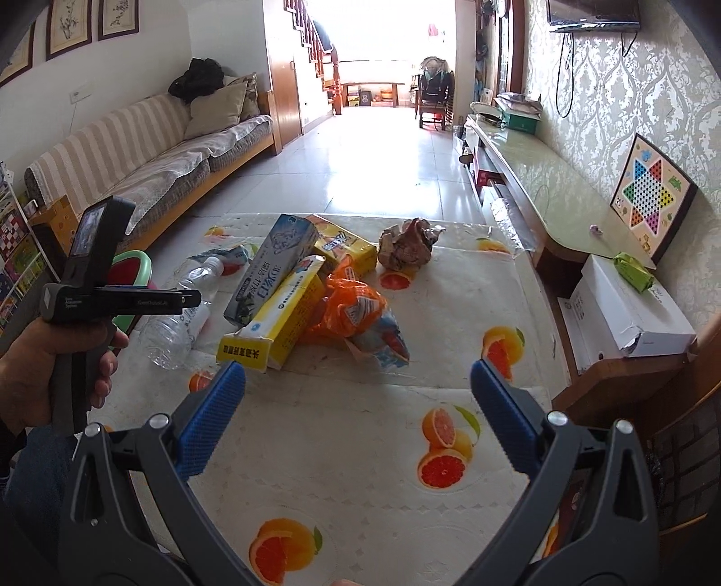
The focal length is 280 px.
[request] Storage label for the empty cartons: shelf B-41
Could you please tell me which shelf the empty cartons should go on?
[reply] Shelf B-41
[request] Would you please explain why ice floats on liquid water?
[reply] Ice floats because water expands as it freezes, making ice less dense than liquid water.
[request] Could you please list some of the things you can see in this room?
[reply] I can see a sofa with cushions, a table with a fruit-patterned cover, several boxes, a clear plastic bottle, an orange plastic bag, crumpled brown paper and a game board.
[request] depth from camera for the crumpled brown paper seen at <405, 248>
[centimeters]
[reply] About 35.6 cm
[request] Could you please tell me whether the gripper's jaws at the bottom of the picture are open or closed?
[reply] The gripper's jaws are open, with a wide gap between them.
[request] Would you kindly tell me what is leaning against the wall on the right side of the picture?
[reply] It is a board with a colourful star-shaped pattern, which looks like a Chinese checkers board.
